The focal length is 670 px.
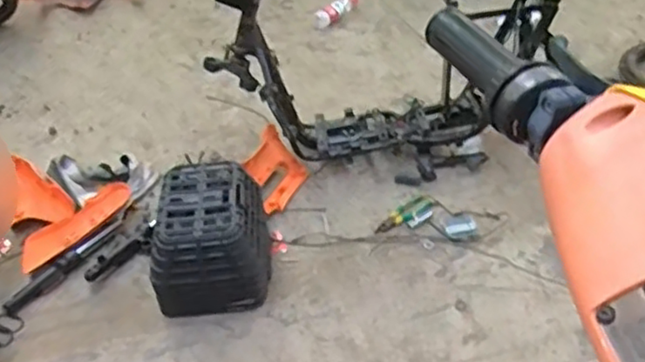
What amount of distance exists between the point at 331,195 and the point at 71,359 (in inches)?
31.68

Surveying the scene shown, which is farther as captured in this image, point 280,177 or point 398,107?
point 398,107

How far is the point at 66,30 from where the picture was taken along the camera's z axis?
95.92 inches

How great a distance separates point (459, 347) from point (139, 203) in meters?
0.943

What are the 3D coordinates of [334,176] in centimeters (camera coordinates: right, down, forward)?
(3.4, -1.4, 194.0)

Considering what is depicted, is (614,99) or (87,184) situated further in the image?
(87,184)

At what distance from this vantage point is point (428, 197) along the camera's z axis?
6.193 feet

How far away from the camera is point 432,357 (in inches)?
60.53

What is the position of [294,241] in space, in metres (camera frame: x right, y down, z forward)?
(-0.075, 0.161, 1.786)

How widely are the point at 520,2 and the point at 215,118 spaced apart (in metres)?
0.989

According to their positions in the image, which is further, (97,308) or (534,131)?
(97,308)

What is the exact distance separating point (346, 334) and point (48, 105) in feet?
4.088

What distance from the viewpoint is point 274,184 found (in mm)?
1892

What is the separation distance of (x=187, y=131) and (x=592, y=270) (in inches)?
71.75

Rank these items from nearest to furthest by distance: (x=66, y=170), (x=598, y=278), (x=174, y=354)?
(x=598, y=278)
(x=174, y=354)
(x=66, y=170)

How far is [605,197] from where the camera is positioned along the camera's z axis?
36.1 centimetres

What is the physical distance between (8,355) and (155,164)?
68.0 cm

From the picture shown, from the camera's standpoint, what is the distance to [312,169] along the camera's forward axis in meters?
1.941

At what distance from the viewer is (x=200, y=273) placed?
1.508 m

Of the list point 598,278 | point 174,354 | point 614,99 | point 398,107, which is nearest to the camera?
point 598,278

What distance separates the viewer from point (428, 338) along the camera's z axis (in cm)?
156.9

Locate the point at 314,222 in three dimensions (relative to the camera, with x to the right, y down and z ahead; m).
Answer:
(-0.023, 0.114, 1.859)

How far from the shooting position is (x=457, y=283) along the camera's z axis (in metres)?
1.670
